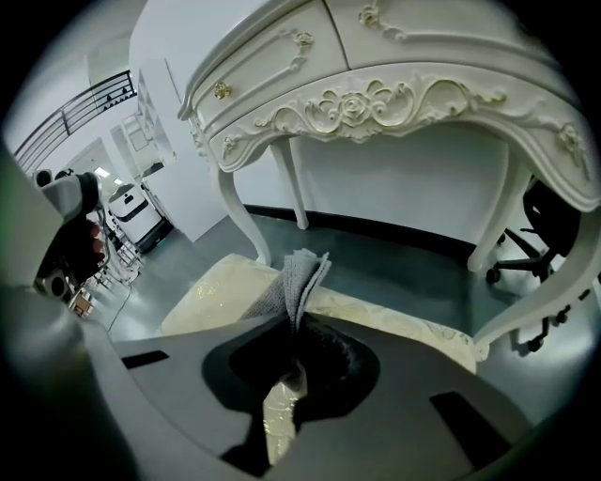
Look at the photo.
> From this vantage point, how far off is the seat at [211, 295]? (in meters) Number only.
0.153
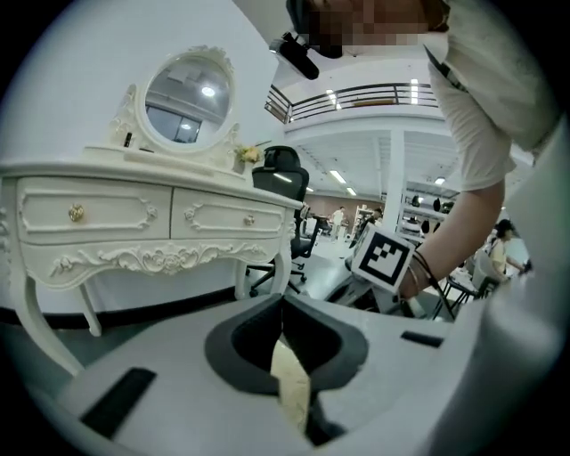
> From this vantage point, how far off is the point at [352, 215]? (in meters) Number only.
5.038
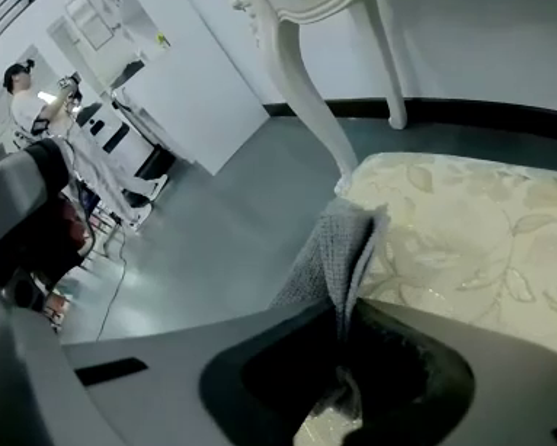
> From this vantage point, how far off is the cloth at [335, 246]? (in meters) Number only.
0.097
